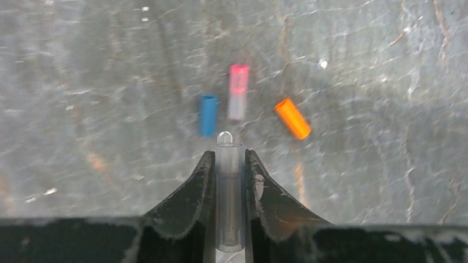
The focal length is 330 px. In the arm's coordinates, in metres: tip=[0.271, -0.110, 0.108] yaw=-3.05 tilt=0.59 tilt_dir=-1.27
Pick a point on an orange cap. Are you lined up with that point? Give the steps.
Orange cap: pixel (287, 110)
Going straight down, the gripper lands at: (250, 101)
Gap right in the image ~ 0.027 m
Gap up in the image ~ -0.004 m
Image right, in the arm's axes = (cos(yaw), sin(yaw)) = (cos(-3.05), sin(-3.05)) = (-0.996, -0.091)
Image up, in the arm's axes = (-sin(yaw), cos(yaw)) = (0.091, -0.996)
Move = gap right * image right + gap up * image up = 0.027 * (-0.996, -0.091) + (-0.004) * (0.091, -0.996) = (-0.027, 0.002) m
Goal = tip + move = (0.271, -0.110) + (-0.027, 0.002) = (0.244, -0.108) m
Length of the move = sqrt((-0.027)**2 + 0.002**2) = 0.027 m
Lined up (within 0.02 m)? 0.027 >= 0.02, so no
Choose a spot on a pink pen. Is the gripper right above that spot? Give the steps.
Pink pen: pixel (238, 78)
Going straight down, the gripper lands at: (250, 101)
Gap right in the image ~ -0.008 m
Gap up in the image ~ 0.019 m
Image right, in the arm's axes = (cos(yaw), sin(yaw)) = (cos(-3.05), sin(-3.05)) = (-0.996, -0.091)
Image up, in the arm's axes = (-sin(yaw), cos(yaw)) = (0.091, -0.996)
Move = gap right * image right + gap up * image up = -0.008 * (-0.996, -0.091) + 0.019 * (0.091, -0.996) = (0.010, -0.018) m
Goal = tip + move = (0.271, -0.110) + (0.010, -0.018) = (0.281, -0.128) m
Length of the move = sqrt(0.010**2 + (-0.018)**2) = 0.021 m
Lined up (within 0.02 m)? 0.021 >= 0.02, so no
